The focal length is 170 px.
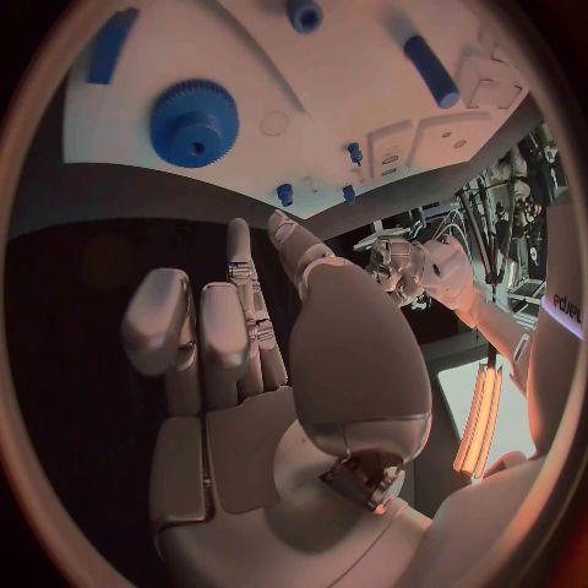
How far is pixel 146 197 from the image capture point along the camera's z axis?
135 millimetres

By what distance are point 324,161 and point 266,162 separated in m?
0.075

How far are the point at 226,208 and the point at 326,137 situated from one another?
168mm

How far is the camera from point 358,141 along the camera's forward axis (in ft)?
0.499

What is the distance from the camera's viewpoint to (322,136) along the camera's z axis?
0.141m

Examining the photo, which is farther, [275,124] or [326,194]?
[326,194]

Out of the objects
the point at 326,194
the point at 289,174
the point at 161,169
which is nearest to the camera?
the point at 161,169

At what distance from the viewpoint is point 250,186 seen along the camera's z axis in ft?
0.662

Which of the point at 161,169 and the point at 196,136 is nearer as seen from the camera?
the point at 196,136

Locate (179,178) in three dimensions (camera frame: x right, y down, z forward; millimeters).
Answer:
(-117, -100, 140)

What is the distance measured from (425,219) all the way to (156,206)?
172.4 centimetres

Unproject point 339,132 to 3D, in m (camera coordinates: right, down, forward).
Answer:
(0.053, -0.134, 0.137)

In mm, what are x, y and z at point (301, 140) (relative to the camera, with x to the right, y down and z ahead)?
(14, -126, 143)

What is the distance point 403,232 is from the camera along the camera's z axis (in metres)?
1.384

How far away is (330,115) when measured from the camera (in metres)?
0.113

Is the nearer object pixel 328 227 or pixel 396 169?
pixel 396 169

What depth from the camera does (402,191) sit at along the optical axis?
1.143ft

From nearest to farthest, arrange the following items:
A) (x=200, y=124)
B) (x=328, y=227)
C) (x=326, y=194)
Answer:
(x=200, y=124) → (x=326, y=194) → (x=328, y=227)

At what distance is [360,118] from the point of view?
117mm

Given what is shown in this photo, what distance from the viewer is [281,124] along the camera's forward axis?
0.385 feet

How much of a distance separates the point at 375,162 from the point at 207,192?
9.30 inches

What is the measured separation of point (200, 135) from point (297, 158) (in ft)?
0.412

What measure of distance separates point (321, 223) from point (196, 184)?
388mm
